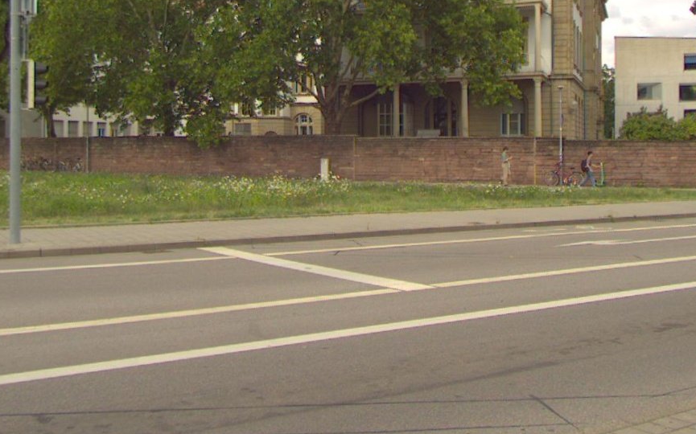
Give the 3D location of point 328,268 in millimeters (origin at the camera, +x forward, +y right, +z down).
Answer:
(11004, -277, 679)

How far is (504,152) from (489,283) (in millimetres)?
30595

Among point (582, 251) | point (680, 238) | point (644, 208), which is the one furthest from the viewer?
point (644, 208)

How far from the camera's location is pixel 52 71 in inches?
1772

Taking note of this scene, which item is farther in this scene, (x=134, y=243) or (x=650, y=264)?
(x=134, y=243)

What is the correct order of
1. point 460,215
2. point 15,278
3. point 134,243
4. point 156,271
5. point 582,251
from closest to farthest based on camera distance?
1. point 15,278
2. point 156,271
3. point 582,251
4. point 134,243
5. point 460,215

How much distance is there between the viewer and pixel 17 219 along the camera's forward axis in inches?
622

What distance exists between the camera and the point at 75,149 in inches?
1994

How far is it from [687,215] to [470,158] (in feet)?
63.0

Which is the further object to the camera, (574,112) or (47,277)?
(574,112)

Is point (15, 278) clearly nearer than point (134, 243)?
Yes

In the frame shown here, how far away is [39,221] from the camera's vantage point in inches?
626

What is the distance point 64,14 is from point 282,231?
33.0 meters

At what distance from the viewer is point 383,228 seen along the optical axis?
56.9 ft

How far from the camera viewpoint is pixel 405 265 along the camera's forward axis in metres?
11.3

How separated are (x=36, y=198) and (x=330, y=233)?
7174 mm

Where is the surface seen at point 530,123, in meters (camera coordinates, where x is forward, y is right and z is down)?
(48.70, 11.07, -5.53)

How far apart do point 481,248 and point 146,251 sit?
5.61 meters

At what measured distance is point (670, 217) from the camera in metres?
20.9

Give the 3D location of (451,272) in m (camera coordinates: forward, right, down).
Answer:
(10.75, 1.36, 0.69)

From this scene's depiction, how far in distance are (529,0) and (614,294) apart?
42164 mm

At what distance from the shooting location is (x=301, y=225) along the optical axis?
54.8ft

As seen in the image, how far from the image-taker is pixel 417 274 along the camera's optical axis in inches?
416
